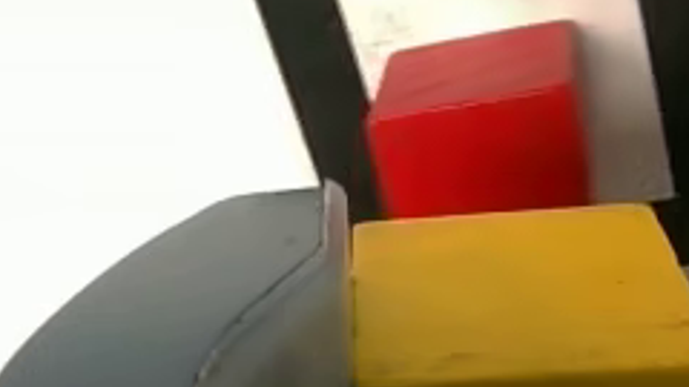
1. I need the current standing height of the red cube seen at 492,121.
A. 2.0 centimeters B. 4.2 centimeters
B.
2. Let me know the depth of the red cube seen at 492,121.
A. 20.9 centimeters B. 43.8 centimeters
A.
